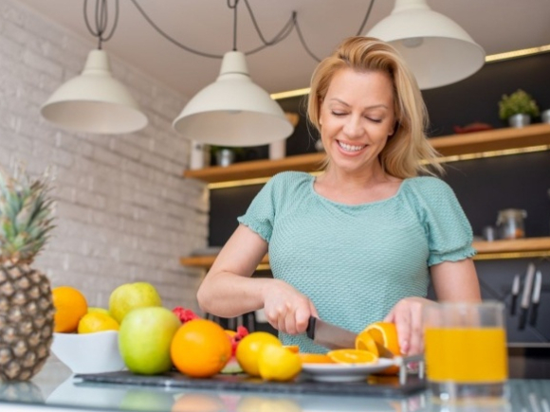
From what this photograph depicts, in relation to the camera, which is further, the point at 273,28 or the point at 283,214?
the point at 273,28

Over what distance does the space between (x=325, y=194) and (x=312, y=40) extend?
7.87 ft

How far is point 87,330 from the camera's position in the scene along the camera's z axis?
1.13m

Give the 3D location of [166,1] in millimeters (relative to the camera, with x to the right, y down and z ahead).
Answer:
(-539, -1016, 3398)

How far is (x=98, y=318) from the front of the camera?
1137 millimetres

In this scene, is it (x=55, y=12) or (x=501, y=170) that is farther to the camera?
(x=501, y=170)

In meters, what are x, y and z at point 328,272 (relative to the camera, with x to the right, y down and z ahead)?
(0.12, 0.14, 1.50)

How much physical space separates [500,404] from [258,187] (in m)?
4.16

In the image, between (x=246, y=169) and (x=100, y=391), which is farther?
(x=246, y=169)

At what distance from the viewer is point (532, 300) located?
394cm

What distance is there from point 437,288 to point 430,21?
879 mm

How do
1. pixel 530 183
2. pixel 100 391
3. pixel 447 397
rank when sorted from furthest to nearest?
pixel 530 183
pixel 100 391
pixel 447 397

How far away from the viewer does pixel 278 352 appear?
0.91m

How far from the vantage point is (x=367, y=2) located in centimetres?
337

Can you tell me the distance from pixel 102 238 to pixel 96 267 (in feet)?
0.58

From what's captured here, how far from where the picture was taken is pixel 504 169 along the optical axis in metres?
4.15

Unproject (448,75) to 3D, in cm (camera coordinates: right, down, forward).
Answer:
(57, -43, 226)

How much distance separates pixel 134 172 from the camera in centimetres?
420

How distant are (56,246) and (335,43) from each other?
1.88 metres

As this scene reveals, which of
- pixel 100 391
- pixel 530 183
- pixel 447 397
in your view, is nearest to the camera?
pixel 447 397

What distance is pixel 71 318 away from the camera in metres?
1.18

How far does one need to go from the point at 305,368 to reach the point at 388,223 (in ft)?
2.07

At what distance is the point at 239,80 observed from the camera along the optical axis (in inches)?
93.8
